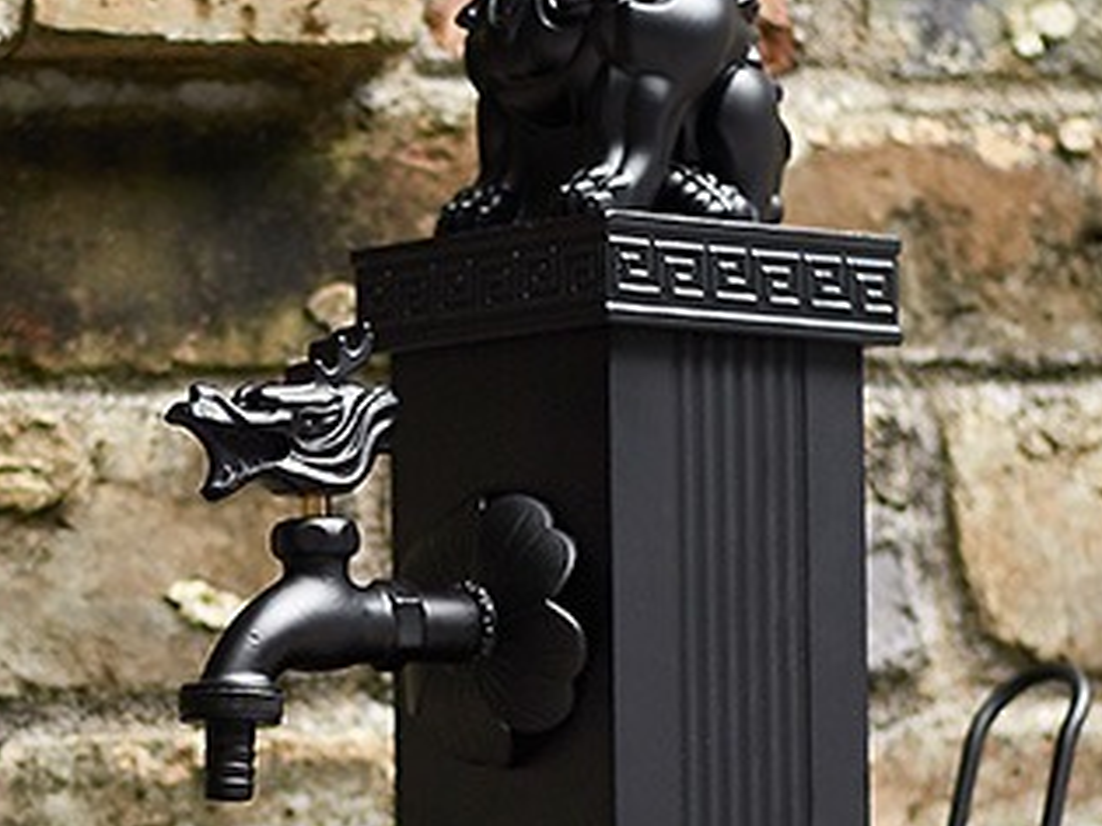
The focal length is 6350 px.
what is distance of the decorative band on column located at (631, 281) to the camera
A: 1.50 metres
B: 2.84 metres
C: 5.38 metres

A

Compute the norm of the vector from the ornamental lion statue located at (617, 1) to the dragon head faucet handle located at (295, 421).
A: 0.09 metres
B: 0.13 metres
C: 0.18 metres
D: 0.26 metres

B

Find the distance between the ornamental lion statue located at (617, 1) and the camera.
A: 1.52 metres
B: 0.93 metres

A

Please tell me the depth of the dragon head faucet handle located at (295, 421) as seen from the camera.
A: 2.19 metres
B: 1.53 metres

B

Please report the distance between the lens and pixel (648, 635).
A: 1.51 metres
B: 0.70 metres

A

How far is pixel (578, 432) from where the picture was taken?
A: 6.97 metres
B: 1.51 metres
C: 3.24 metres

B

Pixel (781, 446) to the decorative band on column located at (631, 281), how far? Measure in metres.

0.06 metres

